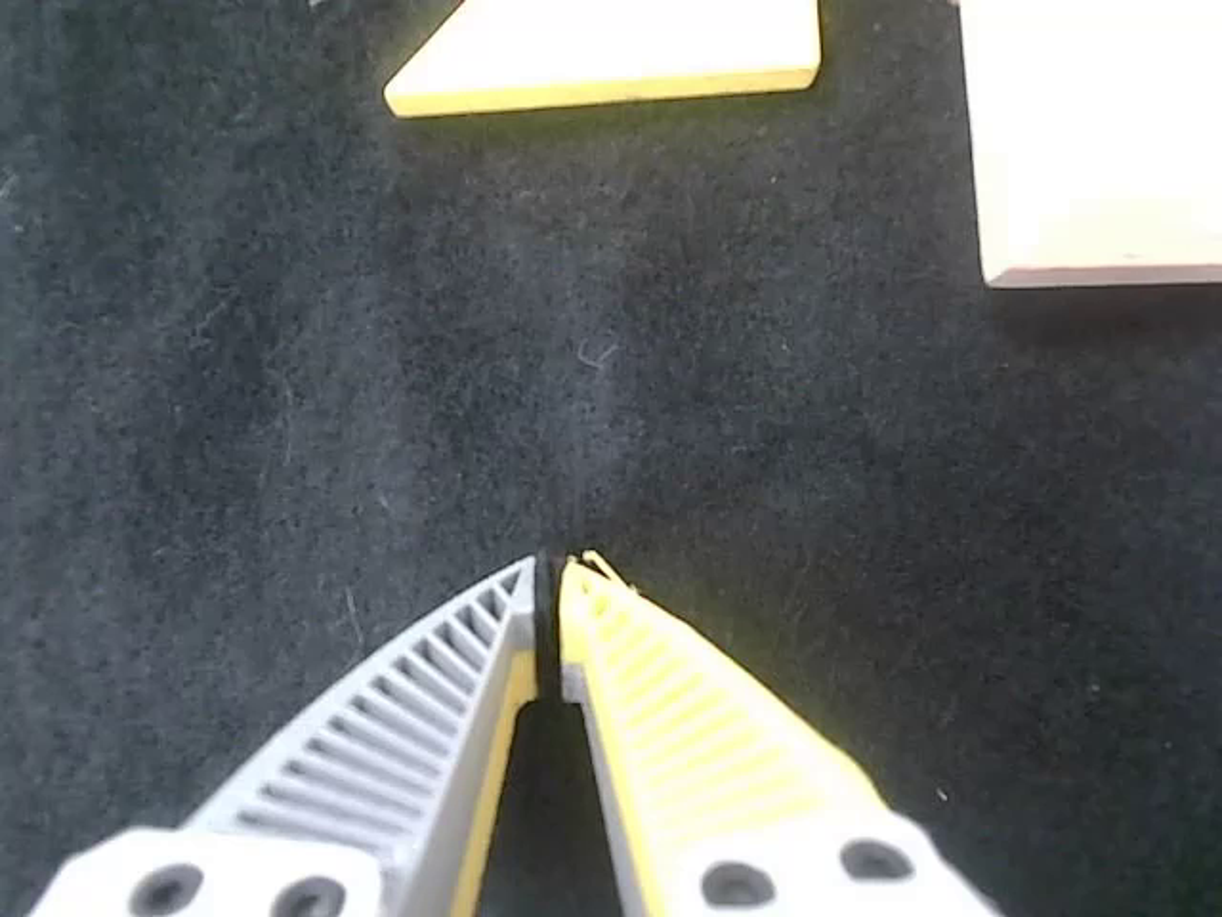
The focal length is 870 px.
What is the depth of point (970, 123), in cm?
13.5
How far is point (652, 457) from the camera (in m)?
0.131
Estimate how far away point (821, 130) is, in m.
0.137
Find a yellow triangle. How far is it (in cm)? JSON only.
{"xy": [611, 54], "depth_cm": 13.4}
